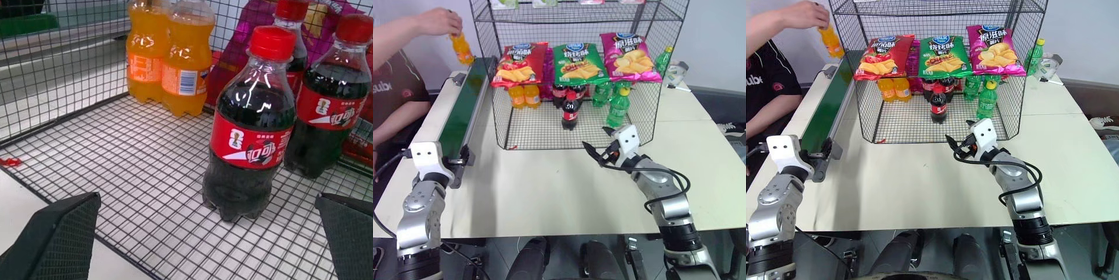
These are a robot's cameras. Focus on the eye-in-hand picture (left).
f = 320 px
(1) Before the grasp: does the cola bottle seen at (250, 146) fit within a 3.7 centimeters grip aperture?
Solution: No.
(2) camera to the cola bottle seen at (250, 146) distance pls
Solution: 23.4 centimeters.
